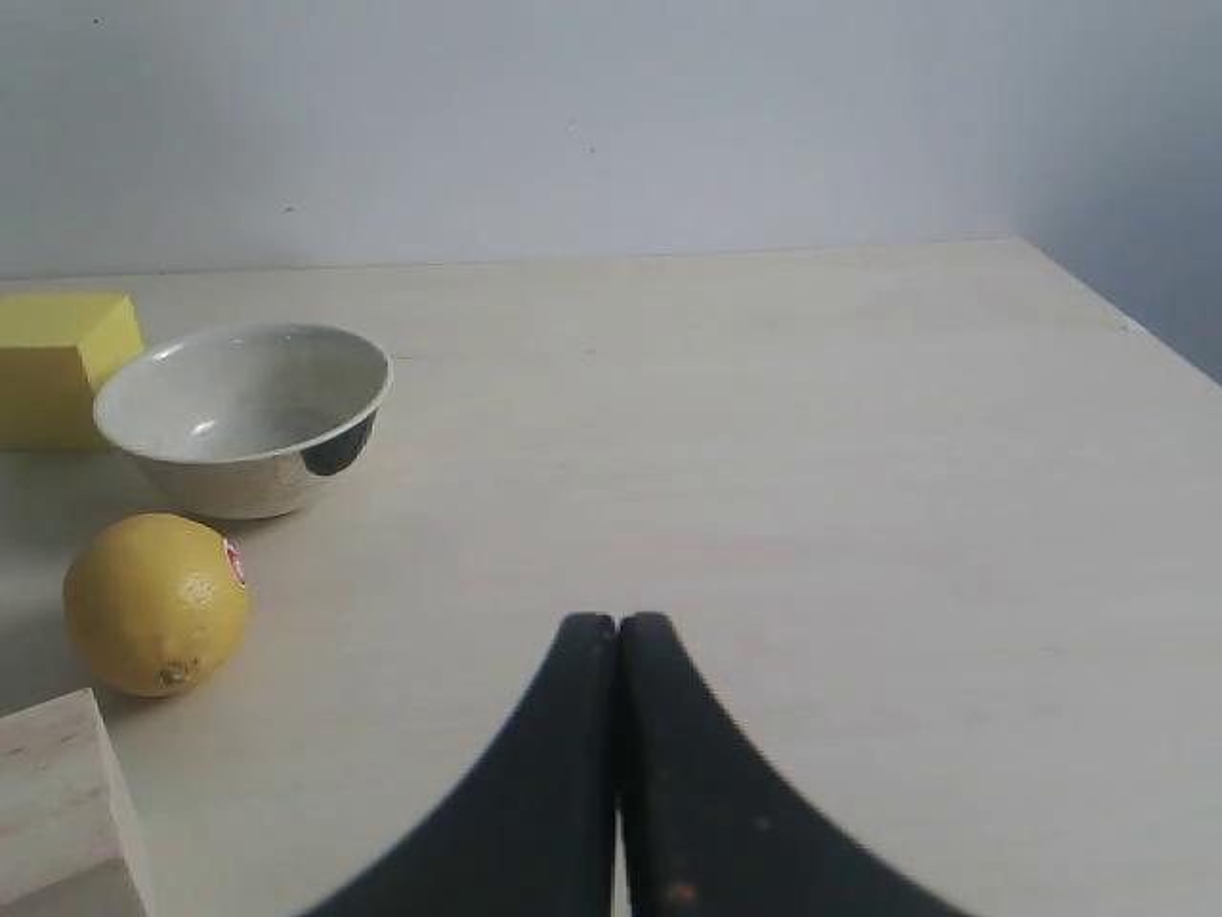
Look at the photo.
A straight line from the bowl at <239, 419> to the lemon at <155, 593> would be 172 mm long.
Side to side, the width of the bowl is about 113 mm.
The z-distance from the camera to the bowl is 474 mm.
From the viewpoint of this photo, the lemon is 316 mm away.
